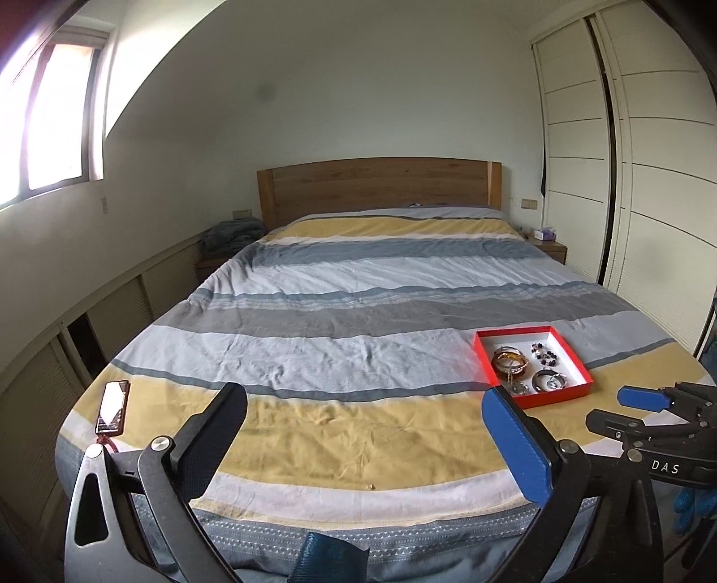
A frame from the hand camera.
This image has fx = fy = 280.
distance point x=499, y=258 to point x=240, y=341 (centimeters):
108
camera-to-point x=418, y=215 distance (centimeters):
166
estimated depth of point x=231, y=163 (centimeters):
177
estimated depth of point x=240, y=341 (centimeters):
61
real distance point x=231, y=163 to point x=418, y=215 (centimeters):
148
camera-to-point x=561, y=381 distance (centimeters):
43
